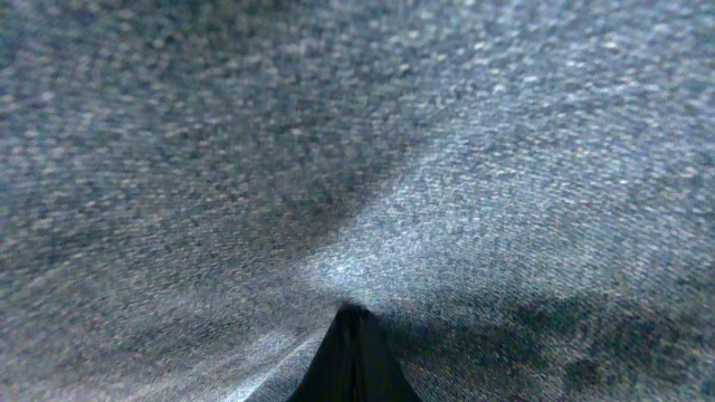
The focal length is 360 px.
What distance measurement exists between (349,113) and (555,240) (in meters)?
0.05

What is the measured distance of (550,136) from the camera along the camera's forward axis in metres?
0.07

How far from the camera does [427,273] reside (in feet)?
0.28

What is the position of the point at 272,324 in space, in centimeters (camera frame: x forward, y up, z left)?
(9.5, -3.2, 2.3)

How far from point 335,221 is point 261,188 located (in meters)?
0.02

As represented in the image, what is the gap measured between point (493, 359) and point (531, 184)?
5.5 centimetres

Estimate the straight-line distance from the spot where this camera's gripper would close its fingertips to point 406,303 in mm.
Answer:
16

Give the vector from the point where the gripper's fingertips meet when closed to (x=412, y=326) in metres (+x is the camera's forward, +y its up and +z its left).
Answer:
(0.001, 0.001, -0.015)

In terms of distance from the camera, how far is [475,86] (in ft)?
0.20

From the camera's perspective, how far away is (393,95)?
61 mm

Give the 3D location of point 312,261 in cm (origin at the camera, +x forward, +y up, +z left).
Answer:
(8.3, -1.4, 1.1)

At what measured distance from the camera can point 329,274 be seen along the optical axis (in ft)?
0.28

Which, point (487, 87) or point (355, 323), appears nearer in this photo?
point (487, 87)

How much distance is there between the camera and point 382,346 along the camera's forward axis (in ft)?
0.24

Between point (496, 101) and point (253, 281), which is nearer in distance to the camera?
point (496, 101)

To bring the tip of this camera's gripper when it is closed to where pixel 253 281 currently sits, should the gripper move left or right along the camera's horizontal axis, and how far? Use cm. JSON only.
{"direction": "left", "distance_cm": 2.4}

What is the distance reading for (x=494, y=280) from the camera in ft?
0.28

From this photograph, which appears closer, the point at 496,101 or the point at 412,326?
the point at 496,101

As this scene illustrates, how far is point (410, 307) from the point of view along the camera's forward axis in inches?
3.64

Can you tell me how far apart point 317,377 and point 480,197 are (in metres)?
0.05

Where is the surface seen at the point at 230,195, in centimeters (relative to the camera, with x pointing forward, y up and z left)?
(7.1, 0.1, 2.5)

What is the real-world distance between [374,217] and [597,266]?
2.01 inches

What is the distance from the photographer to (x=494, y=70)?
0.195 ft
